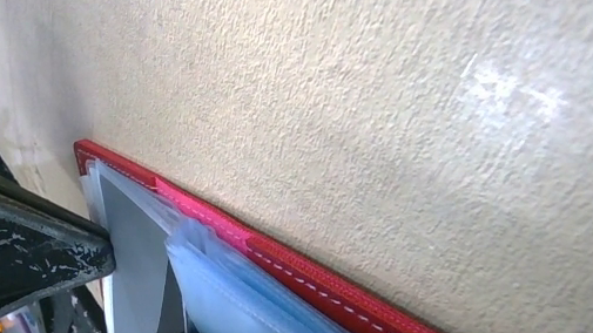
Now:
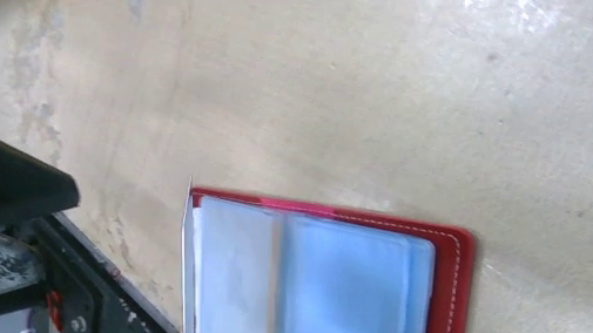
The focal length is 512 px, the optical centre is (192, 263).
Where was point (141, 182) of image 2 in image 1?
[42, 121]
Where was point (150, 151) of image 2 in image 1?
[38, 74]
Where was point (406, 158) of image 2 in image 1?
[433, 130]
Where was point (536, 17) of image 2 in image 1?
out of view
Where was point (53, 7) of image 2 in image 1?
out of view
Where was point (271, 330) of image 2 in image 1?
out of view
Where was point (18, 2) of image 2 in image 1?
out of view
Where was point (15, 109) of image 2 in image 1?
out of view
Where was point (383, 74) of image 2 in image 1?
out of view
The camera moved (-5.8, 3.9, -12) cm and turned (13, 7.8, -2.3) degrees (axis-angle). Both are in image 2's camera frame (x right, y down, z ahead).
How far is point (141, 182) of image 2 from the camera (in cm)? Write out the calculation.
Match in image 1: (42, 121)
Lens distortion: small
With the camera's turn undone = (42, 121) rotated by (-13, -7.8, 2.3) degrees = (-26, 230)
Disparity in x = -26 - 141 = -167 px
Pixels from centre = -26 - 192 = -218 px
Depth = (focal length * move right - pixels from centre * move ahead) / disparity = (512 * (-5.8) - (-218) * (-12)) / (-167) = (-2969.6 - 2616) / (-167) = -5585.6 / (-167) = 33.4 cm
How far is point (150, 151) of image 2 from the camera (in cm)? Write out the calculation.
Match in image 1: (38, 74)
Lens distortion: small
With the camera's turn undone = (38, 74) rotated by (-13, -7.8, 2.3) degrees = (-25, 185)
Disparity in x = -25 - 150 = -175 px
Pixels from centre = -25 - 192 = -217 px
Depth = (focal length * move right - pixels from centre * move ahead) / disparity = (512 * (-5.8) - (-217) * (-12)) / (-175) = (-2969.6 - 2604) / (-175) = -5573.6 / (-175) = 31.8 cm
